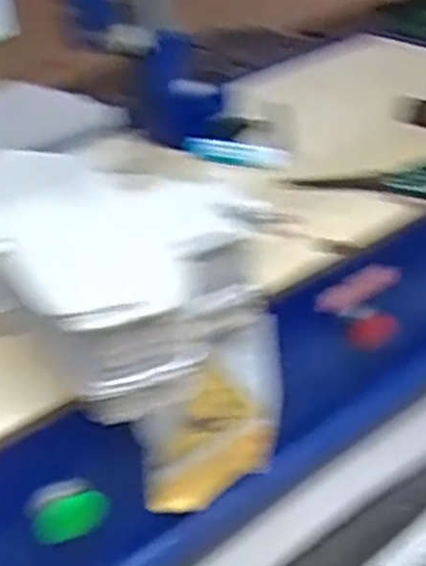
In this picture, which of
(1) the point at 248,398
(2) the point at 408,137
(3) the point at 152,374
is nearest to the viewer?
(3) the point at 152,374

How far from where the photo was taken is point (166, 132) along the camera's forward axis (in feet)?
3.295

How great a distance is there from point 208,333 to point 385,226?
0.240 metres

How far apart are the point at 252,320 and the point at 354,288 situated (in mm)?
138

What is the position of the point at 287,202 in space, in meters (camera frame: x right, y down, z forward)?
(0.078, -0.084, 0.801)

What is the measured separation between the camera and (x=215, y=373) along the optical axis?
0.638 m

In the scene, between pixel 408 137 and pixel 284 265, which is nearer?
pixel 284 265

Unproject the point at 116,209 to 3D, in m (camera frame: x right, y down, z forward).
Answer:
(-0.079, -0.060, 0.626)

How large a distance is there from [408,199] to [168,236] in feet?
0.961

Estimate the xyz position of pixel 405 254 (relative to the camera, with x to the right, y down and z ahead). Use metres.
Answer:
(0.188, -0.028, 0.750)

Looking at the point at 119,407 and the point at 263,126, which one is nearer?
the point at 119,407

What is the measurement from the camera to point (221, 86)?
40.46 inches

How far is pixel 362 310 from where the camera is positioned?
729 mm

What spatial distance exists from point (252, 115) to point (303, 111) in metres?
0.071

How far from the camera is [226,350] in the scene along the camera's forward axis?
633mm

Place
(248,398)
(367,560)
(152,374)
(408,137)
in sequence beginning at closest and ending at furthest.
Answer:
(152,374) → (248,398) → (367,560) → (408,137)

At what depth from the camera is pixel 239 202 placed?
0.629 m

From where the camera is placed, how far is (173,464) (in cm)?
66.7

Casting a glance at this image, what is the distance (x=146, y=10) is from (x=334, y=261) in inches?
14.67

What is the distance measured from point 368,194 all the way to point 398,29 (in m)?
0.500

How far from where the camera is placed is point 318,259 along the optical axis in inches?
27.67

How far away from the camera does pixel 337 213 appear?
0.778m

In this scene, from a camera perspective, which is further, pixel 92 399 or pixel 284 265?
pixel 284 265
